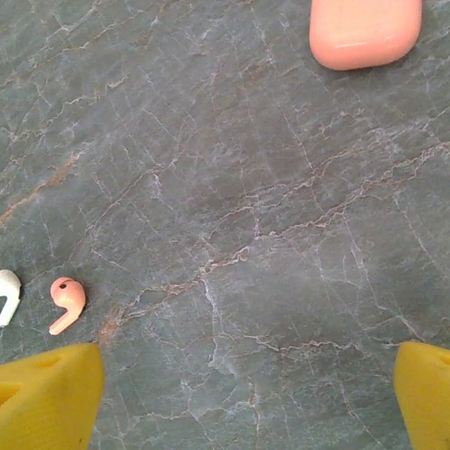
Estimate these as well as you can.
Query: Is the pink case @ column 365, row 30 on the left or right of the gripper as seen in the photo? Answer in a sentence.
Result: From the hand's current position, the pink case @ column 365, row 30 is to the right.
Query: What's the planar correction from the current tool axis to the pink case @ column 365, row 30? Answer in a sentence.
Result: Aligning the claw with the pink case @ column 365, row 30 in the gripper's frame takes 4.7 centimeters right and 7.8 centimeters up.
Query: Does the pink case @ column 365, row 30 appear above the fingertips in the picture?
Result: Yes.
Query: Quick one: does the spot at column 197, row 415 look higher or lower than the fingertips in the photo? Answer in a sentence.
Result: The spot at column 197, row 415 is lower in the photo.
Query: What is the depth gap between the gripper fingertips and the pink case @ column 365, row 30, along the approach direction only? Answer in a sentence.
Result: The axial distance from the jaws to the pink case @ column 365, row 30 is 9.7 centimeters.
